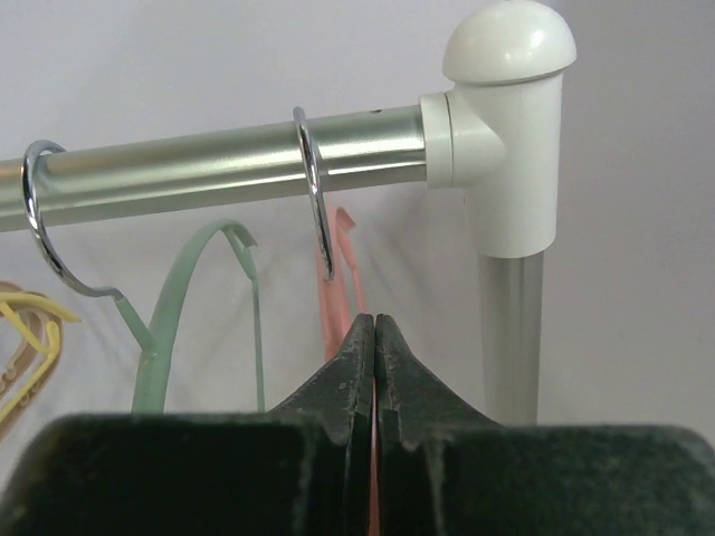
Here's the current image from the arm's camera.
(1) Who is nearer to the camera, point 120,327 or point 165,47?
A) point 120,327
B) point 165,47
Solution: B
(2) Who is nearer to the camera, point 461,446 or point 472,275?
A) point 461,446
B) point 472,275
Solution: A
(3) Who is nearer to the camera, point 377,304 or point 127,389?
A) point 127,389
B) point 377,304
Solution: B
